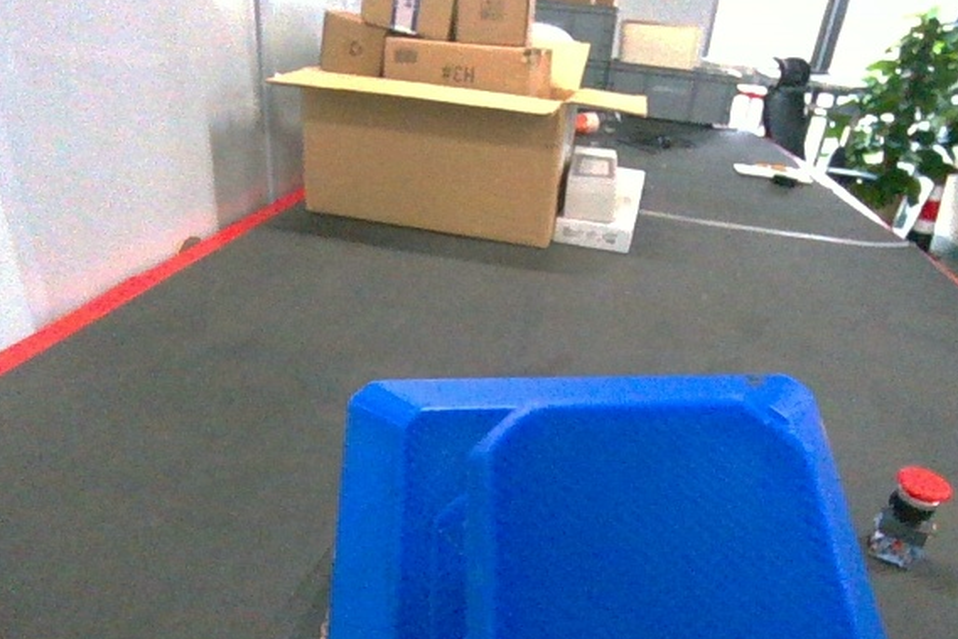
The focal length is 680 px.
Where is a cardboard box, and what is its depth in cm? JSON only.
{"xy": [495, 10], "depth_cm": 111.7}
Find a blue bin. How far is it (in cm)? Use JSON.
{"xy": [611, 499], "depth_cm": 6.3}
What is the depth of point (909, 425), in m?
0.789
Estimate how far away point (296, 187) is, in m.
1.440
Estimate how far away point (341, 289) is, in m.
0.982
